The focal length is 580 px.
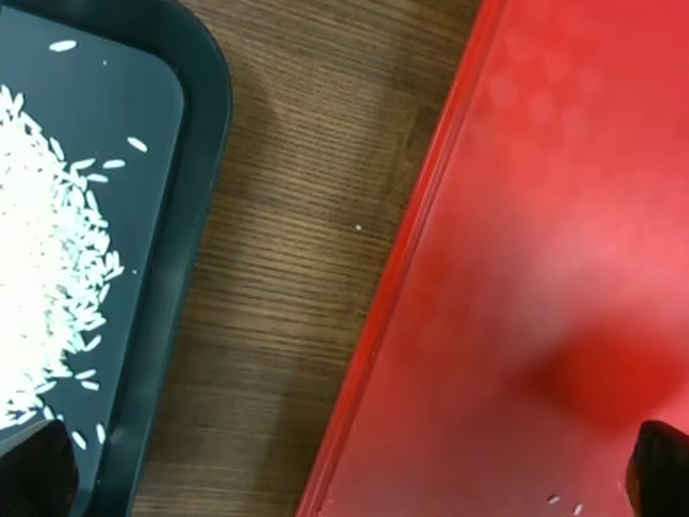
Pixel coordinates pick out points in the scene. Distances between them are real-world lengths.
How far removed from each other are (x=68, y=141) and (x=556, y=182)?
0.176 meters

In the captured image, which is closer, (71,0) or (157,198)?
(71,0)

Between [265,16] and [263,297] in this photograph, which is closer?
[265,16]

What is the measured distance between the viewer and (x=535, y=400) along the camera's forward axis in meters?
0.249

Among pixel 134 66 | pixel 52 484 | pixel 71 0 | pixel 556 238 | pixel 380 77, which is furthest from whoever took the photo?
pixel 556 238

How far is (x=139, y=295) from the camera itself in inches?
7.45

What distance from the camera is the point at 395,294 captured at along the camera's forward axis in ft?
0.711

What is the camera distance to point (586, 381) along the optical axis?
0.255m

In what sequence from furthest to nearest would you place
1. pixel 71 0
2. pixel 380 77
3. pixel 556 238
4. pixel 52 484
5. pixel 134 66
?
pixel 556 238, pixel 380 77, pixel 134 66, pixel 71 0, pixel 52 484

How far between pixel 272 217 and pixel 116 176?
5.2 cm

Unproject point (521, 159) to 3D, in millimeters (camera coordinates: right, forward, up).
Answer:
(69, 221, 39)

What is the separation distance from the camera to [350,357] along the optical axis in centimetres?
22.1

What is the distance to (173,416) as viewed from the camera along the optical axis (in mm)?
205

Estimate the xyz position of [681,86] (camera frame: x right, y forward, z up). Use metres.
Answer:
(0.142, 0.236, 0.072)

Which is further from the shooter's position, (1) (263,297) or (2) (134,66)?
(1) (263,297)

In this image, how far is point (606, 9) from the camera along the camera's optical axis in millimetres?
218

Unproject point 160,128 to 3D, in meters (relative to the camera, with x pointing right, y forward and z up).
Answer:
(-0.057, 0.180, 0.040)

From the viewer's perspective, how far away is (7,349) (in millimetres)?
180

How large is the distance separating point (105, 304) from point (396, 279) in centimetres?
10.0

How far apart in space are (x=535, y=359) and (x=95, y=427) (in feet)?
0.565

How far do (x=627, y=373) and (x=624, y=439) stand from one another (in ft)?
0.112

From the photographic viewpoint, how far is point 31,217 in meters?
0.174

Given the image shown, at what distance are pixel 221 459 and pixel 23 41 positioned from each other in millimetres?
152
